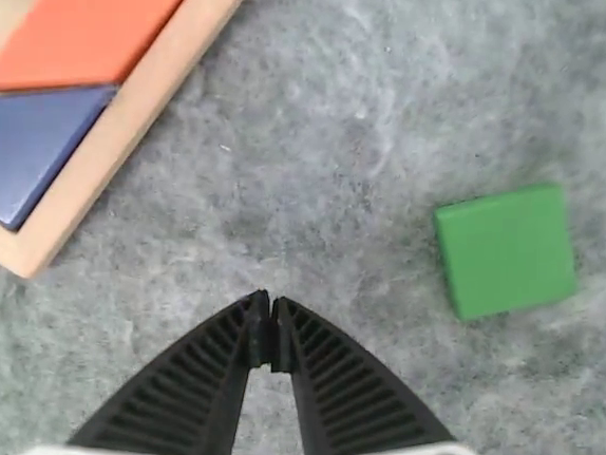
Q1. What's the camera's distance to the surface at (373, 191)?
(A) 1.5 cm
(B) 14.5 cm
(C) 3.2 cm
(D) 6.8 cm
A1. (B)

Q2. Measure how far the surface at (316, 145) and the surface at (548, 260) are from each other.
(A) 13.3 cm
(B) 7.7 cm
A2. (B)

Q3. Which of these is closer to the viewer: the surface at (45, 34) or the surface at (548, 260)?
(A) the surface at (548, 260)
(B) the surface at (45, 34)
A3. (B)

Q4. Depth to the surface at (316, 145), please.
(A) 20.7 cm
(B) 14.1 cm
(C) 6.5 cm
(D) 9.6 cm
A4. (B)

